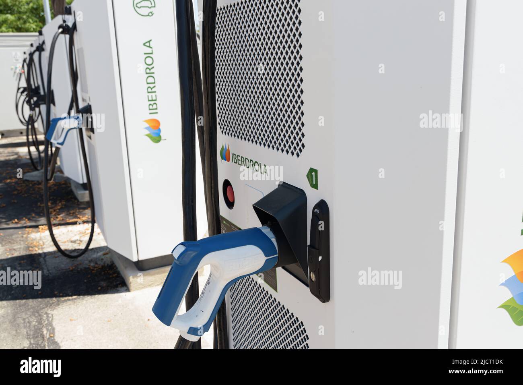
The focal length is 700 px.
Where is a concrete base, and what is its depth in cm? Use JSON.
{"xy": [138, 275], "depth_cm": 365.2}
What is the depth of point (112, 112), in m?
3.329
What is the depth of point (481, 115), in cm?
139.5
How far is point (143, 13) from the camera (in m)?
3.244
